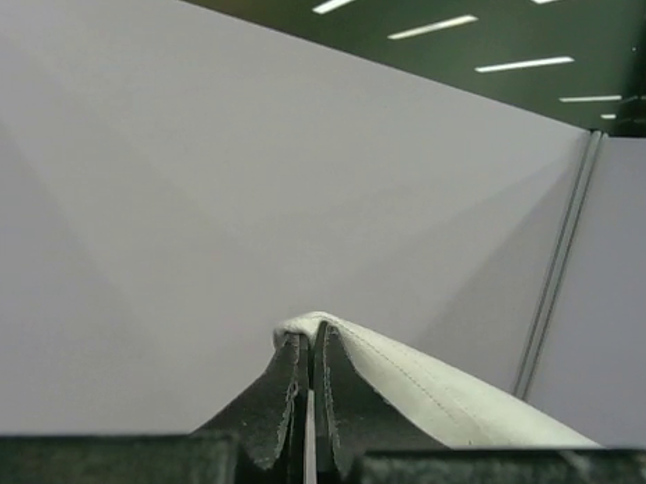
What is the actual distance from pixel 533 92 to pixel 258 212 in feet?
6.512

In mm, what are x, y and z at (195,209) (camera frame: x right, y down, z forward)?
(-199, -51, 855)

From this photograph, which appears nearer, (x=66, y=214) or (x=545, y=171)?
(x=66, y=214)

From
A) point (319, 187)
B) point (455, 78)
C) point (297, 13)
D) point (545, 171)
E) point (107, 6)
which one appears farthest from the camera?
point (455, 78)

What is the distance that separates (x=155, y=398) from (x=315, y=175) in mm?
457

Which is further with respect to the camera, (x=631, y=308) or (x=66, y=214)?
(x=631, y=308)

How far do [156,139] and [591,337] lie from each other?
899 mm

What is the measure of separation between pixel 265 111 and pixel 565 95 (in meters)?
2.122

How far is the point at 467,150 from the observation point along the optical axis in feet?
3.383

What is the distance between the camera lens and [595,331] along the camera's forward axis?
1082 millimetres

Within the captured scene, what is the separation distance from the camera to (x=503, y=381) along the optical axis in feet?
3.912

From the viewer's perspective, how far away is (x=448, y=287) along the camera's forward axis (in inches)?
42.55

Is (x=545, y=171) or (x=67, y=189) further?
(x=545, y=171)

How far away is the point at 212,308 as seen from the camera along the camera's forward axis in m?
0.897

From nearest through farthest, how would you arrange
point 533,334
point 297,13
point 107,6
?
point 107,6 < point 533,334 < point 297,13

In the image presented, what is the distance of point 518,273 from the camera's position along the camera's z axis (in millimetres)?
1145

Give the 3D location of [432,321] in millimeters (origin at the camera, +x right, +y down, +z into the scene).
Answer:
(217, 160, 1081)

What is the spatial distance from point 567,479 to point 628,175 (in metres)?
1.227

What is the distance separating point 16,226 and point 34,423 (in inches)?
12.18

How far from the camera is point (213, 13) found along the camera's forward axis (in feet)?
2.650

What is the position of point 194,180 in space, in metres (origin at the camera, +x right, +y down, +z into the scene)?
(-0.199, -0.095, 0.846)

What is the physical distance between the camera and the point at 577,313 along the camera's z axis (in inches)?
44.36

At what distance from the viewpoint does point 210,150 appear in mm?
847
